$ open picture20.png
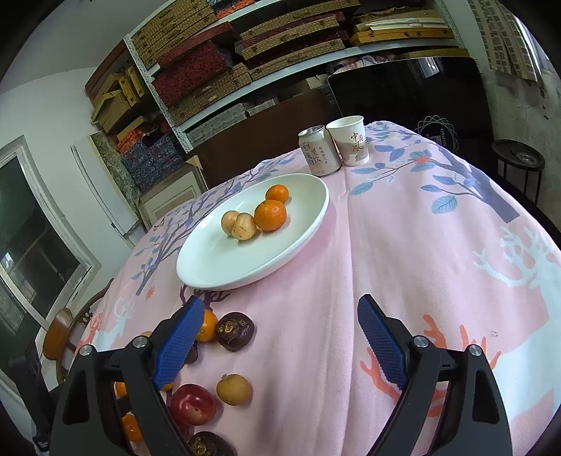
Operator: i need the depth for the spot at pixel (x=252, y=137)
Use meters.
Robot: about 1.096 m
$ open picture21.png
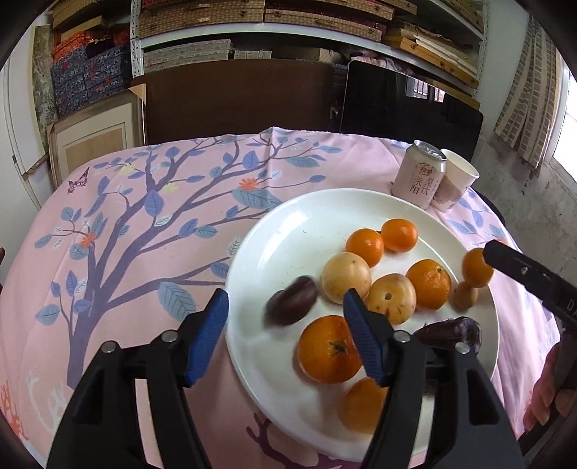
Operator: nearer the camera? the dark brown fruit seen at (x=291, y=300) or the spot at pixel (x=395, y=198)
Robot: the dark brown fruit seen at (x=291, y=300)
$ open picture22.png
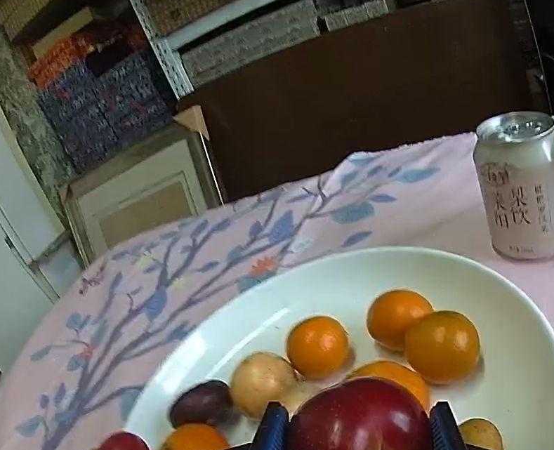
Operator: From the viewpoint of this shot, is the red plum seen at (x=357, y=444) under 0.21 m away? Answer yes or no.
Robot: yes
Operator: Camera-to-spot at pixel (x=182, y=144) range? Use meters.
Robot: about 1.191 m
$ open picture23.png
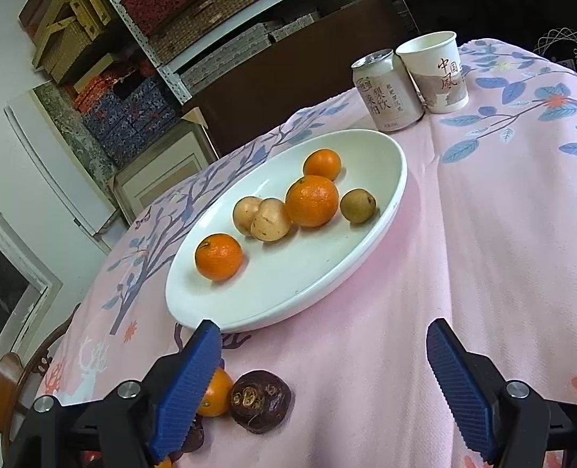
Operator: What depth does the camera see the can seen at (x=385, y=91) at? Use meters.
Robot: about 0.326 m
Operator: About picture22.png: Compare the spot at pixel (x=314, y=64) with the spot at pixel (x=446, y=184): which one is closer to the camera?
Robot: the spot at pixel (x=446, y=184)
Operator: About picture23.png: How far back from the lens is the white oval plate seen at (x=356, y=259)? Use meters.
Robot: about 0.192 m
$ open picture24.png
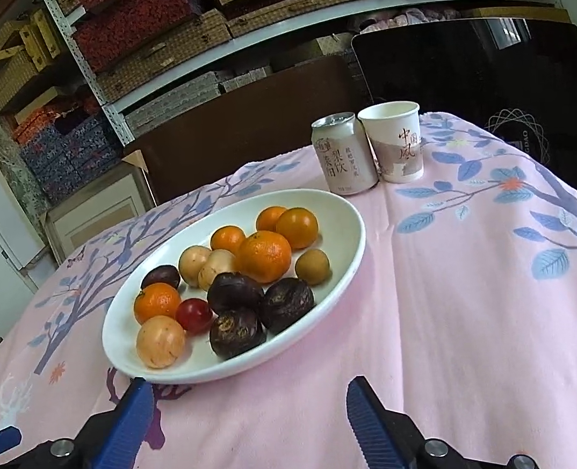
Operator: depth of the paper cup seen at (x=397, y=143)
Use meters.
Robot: about 0.343 m
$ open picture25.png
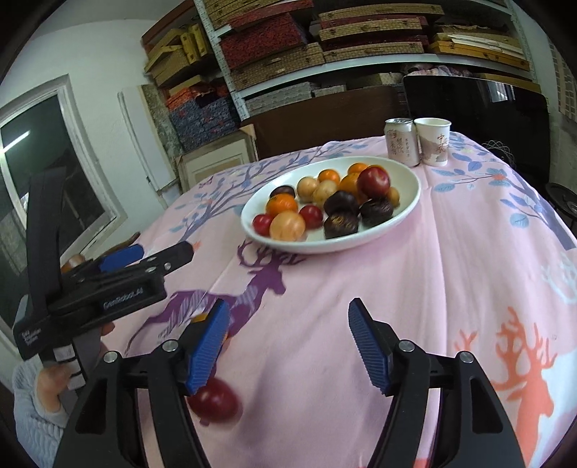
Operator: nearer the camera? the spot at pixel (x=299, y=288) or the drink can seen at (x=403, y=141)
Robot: the spot at pixel (x=299, y=288)
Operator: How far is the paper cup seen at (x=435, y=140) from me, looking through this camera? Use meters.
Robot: about 0.297 m
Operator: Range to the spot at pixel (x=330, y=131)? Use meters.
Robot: about 1.052 m
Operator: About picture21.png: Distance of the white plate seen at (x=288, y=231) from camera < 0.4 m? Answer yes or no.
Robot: yes
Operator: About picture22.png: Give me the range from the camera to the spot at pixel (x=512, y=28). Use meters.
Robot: about 0.812 m
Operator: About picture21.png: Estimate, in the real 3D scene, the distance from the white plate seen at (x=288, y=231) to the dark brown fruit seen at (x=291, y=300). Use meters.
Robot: about 0.080 m
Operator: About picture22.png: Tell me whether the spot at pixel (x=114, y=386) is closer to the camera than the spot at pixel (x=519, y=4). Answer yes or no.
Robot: yes
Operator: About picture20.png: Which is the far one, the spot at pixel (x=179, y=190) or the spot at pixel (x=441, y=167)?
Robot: the spot at pixel (x=179, y=190)
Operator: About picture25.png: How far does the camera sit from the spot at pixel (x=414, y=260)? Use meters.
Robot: about 0.197 m
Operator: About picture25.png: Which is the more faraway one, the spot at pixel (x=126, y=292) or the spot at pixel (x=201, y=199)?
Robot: the spot at pixel (x=201, y=199)
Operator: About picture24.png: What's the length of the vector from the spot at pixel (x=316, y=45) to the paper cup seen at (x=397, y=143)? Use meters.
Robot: about 0.906 m
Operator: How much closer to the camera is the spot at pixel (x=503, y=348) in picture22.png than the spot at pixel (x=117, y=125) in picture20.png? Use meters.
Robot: 0.909 m
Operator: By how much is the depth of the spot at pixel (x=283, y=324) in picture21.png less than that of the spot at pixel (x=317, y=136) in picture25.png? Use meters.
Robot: 0.940 m
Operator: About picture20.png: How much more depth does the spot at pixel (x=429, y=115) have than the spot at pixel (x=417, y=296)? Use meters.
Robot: about 0.643 m
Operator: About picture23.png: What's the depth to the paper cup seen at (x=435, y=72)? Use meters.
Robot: about 0.290 m
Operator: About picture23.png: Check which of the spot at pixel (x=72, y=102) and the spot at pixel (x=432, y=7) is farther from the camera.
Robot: the spot at pixel (x=72, y=102)
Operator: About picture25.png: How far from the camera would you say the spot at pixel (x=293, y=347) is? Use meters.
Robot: about 0.171 m
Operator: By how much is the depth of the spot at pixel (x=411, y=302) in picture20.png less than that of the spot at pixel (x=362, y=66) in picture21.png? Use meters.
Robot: 0.522 m
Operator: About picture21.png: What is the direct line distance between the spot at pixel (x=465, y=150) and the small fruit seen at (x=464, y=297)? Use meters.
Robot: about 1.370 m
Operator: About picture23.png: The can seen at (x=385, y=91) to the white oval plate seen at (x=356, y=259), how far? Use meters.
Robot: about 0.230 m
